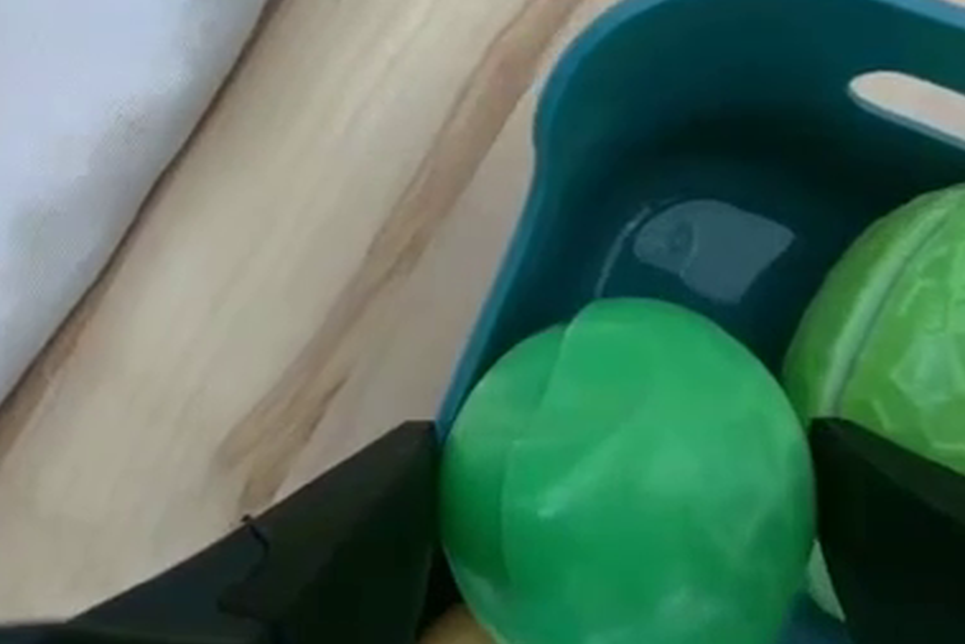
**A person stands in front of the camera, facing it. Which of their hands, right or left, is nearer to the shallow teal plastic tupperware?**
left

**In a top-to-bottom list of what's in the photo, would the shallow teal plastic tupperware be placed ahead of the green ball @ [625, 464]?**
yes

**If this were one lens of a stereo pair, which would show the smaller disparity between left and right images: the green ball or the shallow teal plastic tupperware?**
the shallow teal plastic tupperware

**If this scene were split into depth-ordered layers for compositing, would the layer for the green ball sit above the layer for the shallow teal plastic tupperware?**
yes

